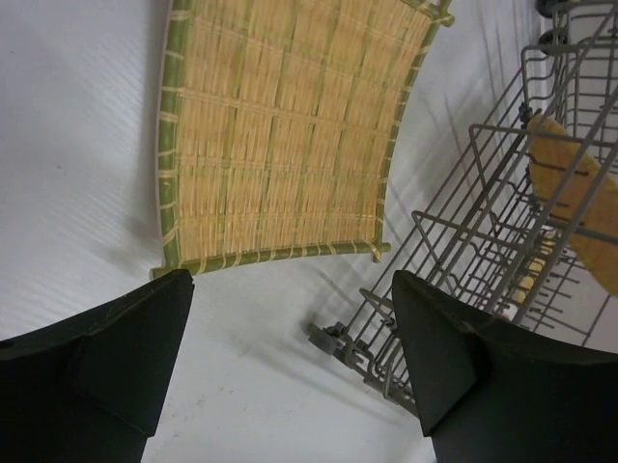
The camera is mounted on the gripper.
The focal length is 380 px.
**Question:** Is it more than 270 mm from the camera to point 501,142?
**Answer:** yes

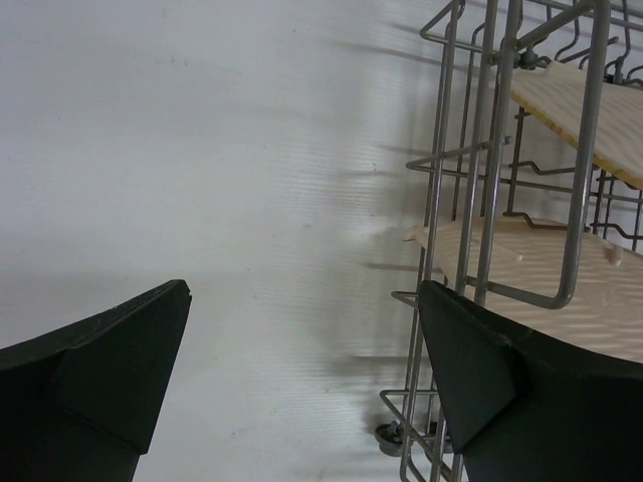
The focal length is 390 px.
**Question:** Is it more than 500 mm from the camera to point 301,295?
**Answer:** no

